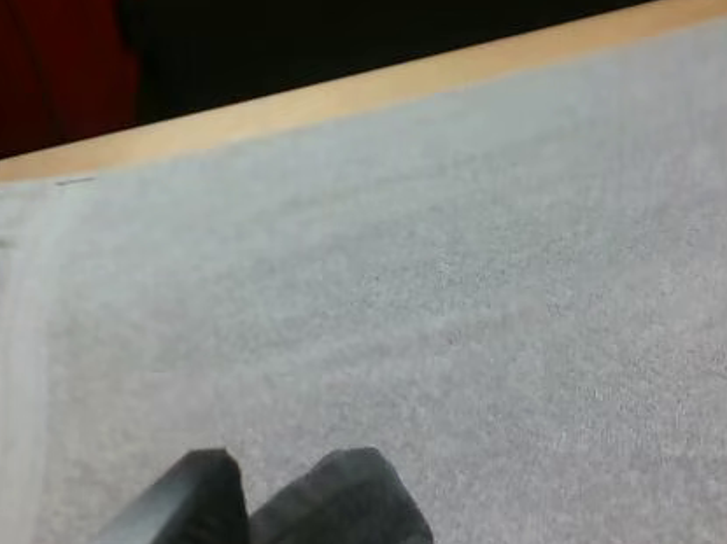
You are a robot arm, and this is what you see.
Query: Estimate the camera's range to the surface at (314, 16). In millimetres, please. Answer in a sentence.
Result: The surface at (314, 16) has a depth from the camera of 937mm.
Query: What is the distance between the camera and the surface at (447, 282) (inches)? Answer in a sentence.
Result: In camera coordinates, the surface at (447, 282) has a depth of 20.2in.
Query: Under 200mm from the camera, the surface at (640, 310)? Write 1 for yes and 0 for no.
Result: 0
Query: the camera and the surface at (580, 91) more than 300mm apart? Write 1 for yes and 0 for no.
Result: 1
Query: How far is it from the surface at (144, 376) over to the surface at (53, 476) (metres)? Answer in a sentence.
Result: Going straight from the surface at (144, 376) to the surface at (53, 476) covers 0.063m.
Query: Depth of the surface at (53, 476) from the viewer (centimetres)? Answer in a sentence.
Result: The distance from the camera to the surface at (53, 476) is 46.4cm.
